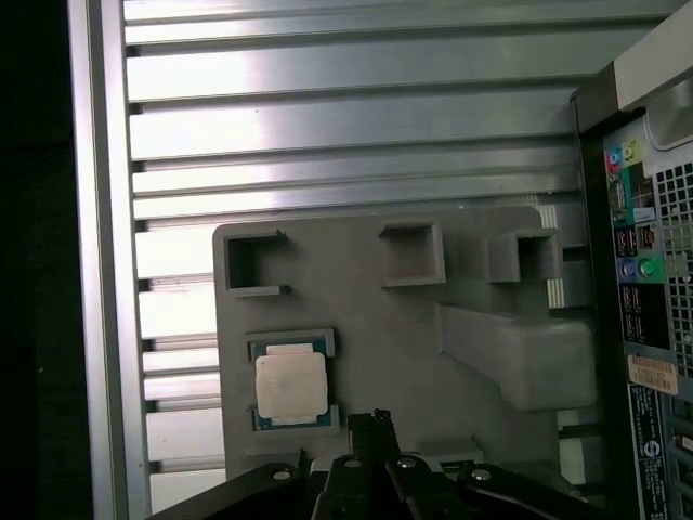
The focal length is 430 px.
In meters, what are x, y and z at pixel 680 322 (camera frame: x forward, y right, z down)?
(0.226, 0.179, 0.031)

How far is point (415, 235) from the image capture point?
0.903 feet

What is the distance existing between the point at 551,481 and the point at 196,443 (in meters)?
0.226

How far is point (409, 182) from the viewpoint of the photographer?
29.1 centimetres

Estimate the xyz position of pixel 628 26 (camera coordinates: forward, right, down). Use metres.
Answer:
(0.297, 0.199, -0.166)

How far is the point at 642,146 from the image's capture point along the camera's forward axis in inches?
9.53

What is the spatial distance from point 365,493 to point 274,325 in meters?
0.192

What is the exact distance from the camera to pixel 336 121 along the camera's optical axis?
291 millimetres

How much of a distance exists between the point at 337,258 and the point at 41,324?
1.144 metres

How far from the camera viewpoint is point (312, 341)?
266mm

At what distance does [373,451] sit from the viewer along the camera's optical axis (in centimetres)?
12.9

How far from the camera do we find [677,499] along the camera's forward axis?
26.4cm

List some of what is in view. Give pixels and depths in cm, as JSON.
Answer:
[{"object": "slats", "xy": [326, 107], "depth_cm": 29.1}, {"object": "cpu", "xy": [290, 387], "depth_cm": 26.2}]

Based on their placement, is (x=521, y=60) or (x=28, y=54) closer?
(x=521, y=60)

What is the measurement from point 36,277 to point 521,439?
4.063 ft

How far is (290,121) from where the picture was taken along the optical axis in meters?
0.290

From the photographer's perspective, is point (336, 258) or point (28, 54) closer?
point (336, 258)

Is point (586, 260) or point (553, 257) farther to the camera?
point (586, 260)
